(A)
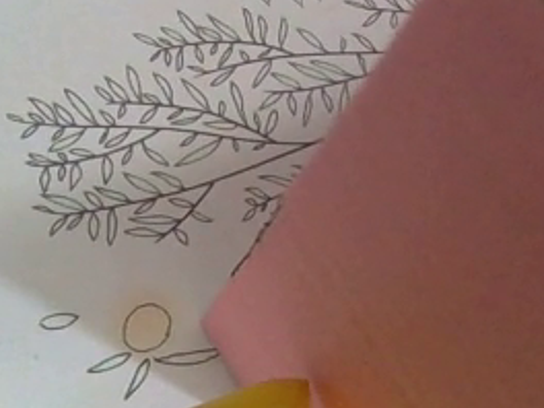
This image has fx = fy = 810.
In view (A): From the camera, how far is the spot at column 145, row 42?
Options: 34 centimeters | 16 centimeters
16 centimeters
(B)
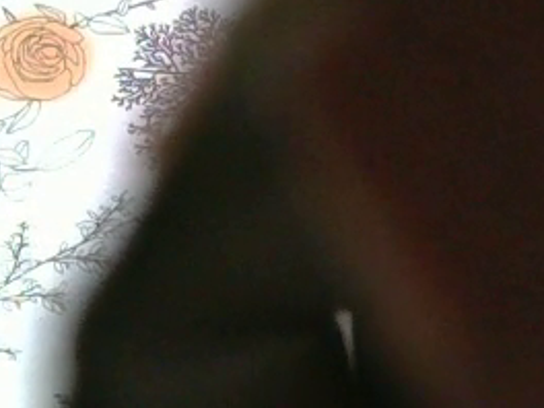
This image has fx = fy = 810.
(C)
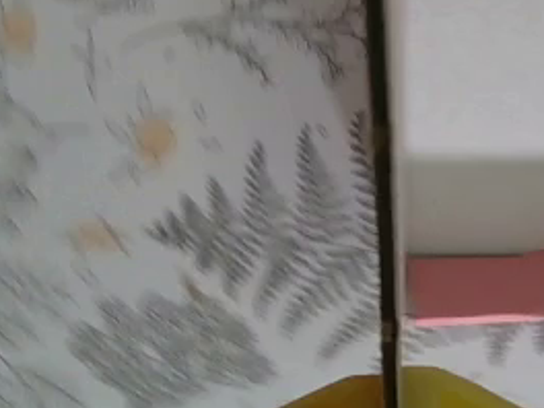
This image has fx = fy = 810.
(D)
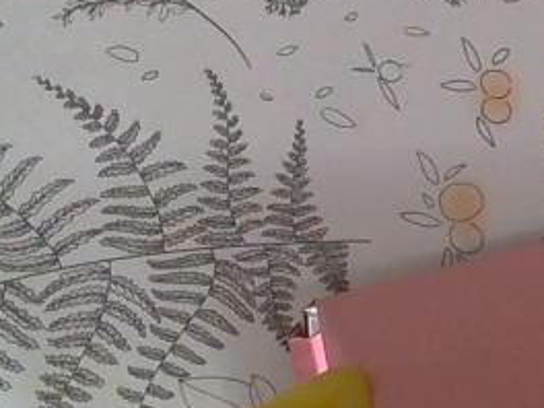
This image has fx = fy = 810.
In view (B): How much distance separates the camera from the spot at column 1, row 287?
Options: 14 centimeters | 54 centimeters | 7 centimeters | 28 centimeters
28 centimeters
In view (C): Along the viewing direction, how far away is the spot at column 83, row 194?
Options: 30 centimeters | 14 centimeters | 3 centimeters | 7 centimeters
30 centimeters
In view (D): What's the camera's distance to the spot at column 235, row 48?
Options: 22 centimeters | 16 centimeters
22 centimeters
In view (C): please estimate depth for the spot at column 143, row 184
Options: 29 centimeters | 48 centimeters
29 centimeters
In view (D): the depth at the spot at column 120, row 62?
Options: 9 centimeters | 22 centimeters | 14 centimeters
22 centimeters
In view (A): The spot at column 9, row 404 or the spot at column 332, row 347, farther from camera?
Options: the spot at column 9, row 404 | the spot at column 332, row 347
the spot at column 9, row 404
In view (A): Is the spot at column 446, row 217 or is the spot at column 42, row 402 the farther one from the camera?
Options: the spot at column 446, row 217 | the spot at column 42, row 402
the spot at column 42, row 402
